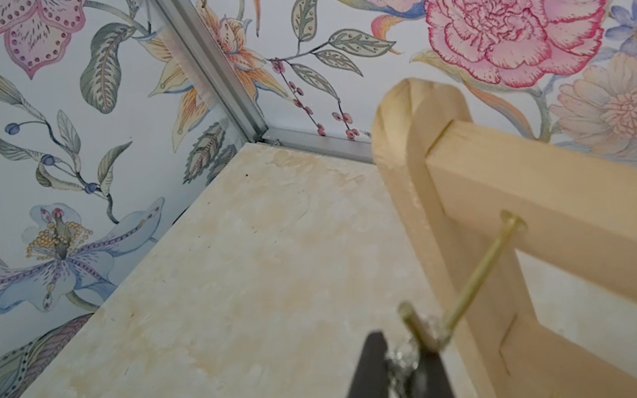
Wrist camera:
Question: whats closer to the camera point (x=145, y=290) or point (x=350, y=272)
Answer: point (x=350, y=272)

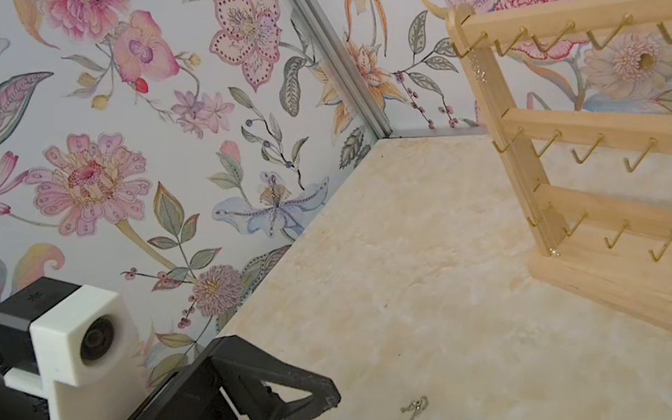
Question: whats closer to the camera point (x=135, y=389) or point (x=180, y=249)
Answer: point (x=135, y=389)

